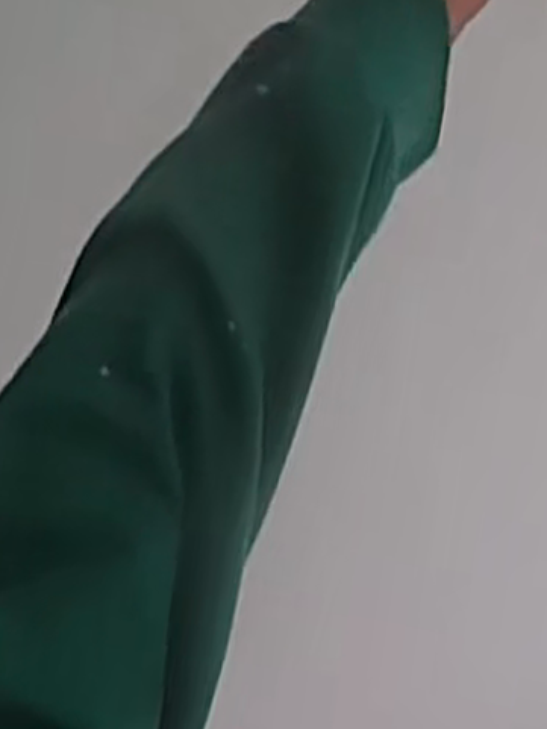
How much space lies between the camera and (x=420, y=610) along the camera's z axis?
165.4cm

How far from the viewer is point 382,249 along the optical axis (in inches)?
63.00

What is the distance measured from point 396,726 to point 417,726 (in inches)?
1.24

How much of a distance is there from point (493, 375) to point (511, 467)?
138mm

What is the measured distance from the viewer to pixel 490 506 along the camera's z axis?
1665 millimetres

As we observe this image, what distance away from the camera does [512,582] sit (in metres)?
1.66

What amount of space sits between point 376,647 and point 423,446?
0.993 ft

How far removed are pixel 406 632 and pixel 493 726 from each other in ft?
0.62

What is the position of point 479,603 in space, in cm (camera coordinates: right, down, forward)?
(30.1, 34.9, 165.3)

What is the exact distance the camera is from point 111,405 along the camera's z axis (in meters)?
0.36

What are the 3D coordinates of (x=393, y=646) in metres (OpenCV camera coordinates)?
(0.174, 0.411, 1.652)

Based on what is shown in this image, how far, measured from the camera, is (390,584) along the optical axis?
1.66m

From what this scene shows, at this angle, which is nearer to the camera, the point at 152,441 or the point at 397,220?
the point at 152,441

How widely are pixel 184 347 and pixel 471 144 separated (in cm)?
127.1

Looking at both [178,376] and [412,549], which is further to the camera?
[412,549]

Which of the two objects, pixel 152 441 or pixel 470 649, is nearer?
pixel 152 441

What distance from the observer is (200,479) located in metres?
0.36

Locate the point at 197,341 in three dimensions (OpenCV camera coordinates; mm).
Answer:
(-23, -7, 367)

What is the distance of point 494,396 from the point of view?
1.66 metres

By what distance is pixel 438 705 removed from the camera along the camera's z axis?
1642 mm
